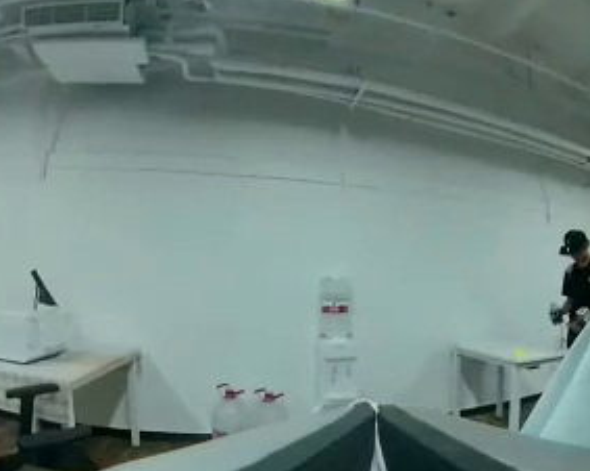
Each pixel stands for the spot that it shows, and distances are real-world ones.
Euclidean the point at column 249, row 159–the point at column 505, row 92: 2.81 m
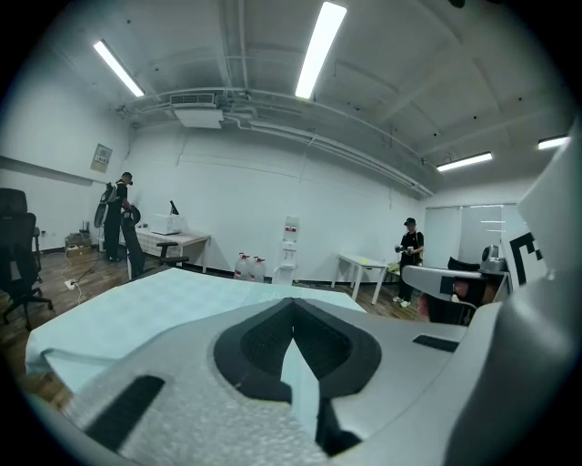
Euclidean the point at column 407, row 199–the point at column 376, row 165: 1.82 m
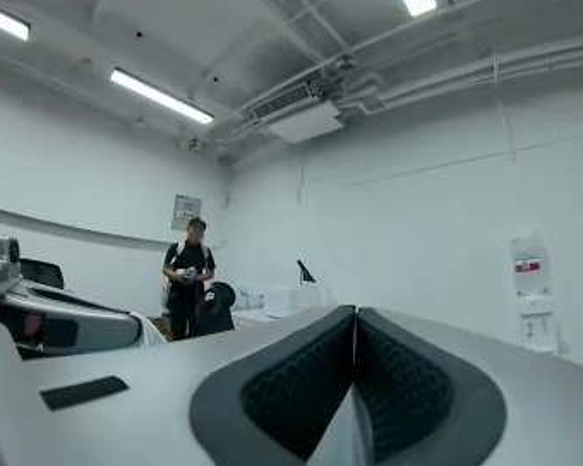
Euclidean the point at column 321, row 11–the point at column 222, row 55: 1.23 m
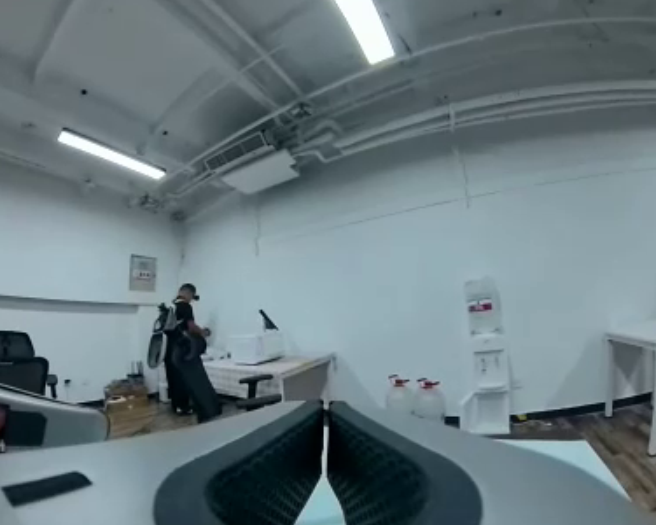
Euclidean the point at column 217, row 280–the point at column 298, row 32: 3.19 m
